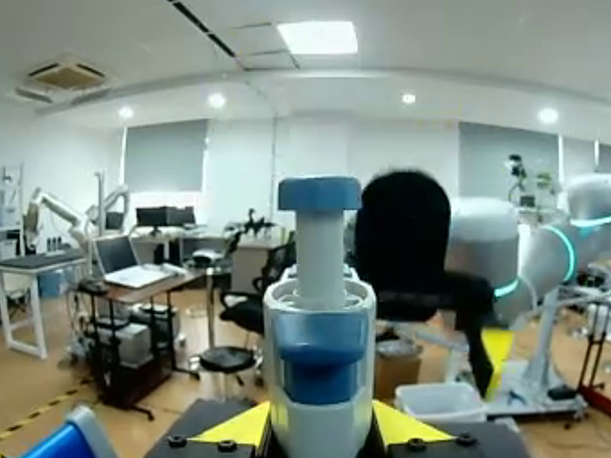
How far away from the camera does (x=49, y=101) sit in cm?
374.9

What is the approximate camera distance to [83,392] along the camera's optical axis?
200.8 cm

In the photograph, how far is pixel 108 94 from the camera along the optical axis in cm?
399.2

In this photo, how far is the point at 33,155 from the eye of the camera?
410.5 cm

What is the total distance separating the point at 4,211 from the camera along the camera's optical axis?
11.967 feet

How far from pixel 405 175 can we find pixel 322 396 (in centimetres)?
20.1

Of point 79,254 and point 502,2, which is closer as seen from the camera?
point 502,2

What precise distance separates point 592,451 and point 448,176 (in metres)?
4.30

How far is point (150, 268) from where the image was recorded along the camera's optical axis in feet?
7.71

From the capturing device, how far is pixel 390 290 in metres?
0.27

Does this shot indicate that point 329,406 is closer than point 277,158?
Yes

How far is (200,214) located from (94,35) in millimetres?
3530

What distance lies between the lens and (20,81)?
121.80 inches

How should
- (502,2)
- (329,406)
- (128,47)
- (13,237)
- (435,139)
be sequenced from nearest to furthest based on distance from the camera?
(329,406) → (502,2) → (128,47) → (13,237) → (435,139)

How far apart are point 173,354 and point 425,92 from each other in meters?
3.65

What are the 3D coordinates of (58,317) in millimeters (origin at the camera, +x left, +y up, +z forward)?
(2686, -887, 3425)

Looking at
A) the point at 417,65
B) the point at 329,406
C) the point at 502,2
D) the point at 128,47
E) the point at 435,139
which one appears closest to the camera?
the point at 329,406

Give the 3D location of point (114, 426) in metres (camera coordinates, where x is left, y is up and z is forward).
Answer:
(1.067, -1.056, 1.698)

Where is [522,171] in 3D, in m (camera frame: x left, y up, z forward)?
(-1.311, 0.376, 2.048)

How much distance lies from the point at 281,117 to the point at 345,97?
4.379 ft

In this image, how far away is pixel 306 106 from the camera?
4.99 m

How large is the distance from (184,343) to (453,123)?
14.921 ft

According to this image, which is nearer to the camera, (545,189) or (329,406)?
(329,406)
